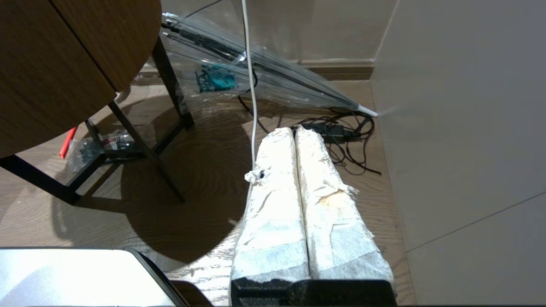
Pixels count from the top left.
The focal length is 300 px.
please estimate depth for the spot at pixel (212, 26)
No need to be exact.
72 centimetres from the camera.
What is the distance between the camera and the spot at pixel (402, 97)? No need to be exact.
Looks like 67 centimetres.
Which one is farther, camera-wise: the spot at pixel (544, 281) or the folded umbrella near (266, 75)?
The folded umbrella near (266, 75) is the farther one.
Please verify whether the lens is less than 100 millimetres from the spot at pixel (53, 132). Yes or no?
no
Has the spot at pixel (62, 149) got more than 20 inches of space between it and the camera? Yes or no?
yes
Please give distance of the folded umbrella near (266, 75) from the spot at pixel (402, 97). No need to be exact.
Somewhere around 32 centimetres.
